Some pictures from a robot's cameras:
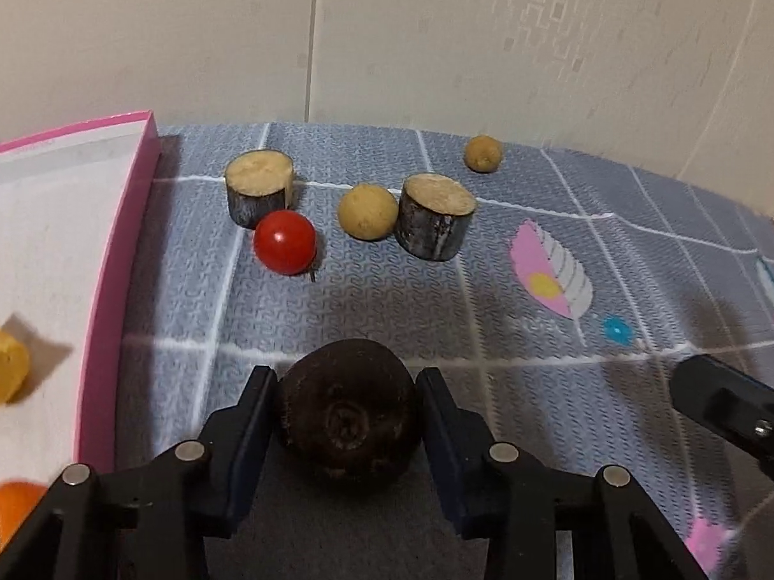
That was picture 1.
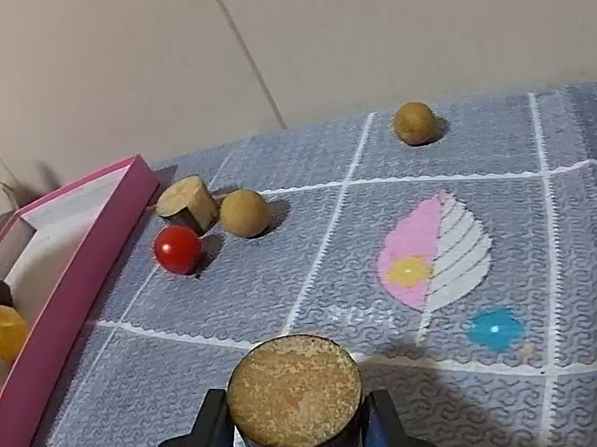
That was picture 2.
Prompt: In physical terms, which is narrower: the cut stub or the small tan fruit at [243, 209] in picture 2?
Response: The small tan fruit

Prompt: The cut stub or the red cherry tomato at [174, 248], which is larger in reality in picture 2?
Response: The cut stub

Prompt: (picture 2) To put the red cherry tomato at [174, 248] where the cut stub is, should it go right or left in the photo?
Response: Right

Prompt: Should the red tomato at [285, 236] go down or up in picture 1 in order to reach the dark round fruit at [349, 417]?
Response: Down

